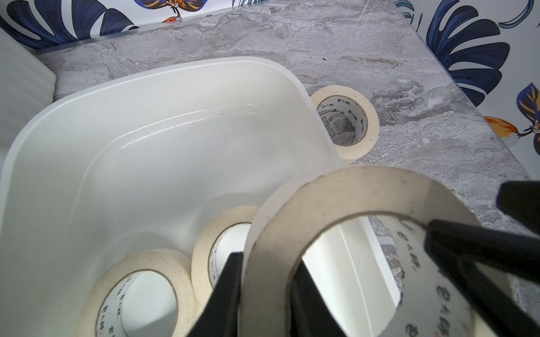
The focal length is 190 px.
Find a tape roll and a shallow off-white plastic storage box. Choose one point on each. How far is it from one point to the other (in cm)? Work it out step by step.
Tape roll: at (336, 100), depth: about 30.4 cm
Shallow off-white plastic storage box: at (173, 144), depth: about 29.1 cm
Difference across the image: about 26.5 cm
Depth difference = 30.4 - 29.1 = 1.3 cm
Straight-line distance = sqrt(difference across the image^2 + depth difference^2) = sqrt(26.5^2 + 1.3^2) = 26.5 cm
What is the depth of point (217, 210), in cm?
26.4
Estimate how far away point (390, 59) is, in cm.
37.0
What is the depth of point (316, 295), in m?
0.066
